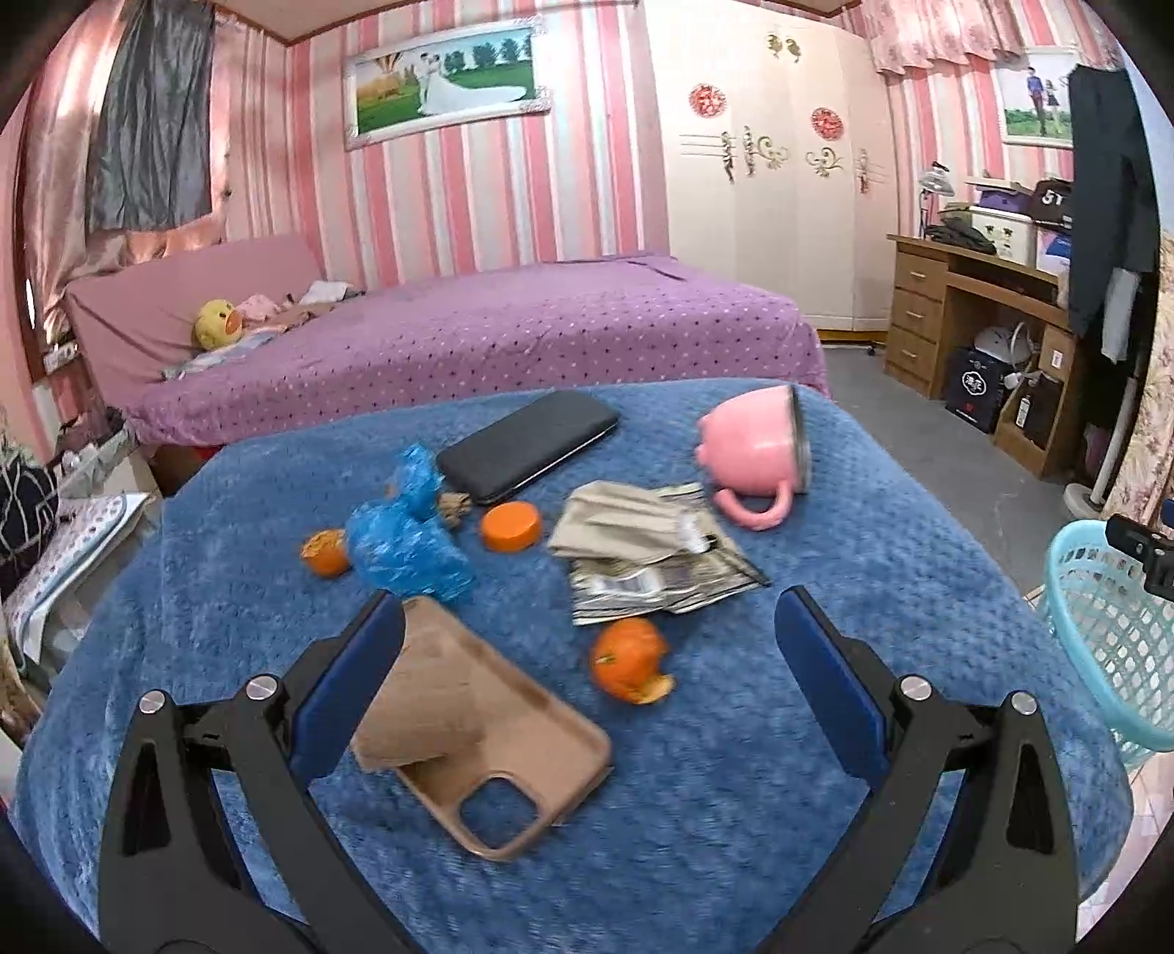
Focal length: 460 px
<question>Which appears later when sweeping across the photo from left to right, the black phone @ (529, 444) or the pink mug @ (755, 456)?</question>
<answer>the pink mug</answer>
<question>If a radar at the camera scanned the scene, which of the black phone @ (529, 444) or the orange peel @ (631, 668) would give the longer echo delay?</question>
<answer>the black phone</answer>
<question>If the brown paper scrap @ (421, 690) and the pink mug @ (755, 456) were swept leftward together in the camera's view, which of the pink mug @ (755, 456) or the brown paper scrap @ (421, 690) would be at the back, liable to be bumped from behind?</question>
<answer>the pink mug</answer>
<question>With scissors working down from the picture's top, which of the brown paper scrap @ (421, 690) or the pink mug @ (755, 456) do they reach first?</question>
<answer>the pink mug</answer>
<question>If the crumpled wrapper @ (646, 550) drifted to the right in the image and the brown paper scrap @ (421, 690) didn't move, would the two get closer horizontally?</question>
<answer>no</answer>
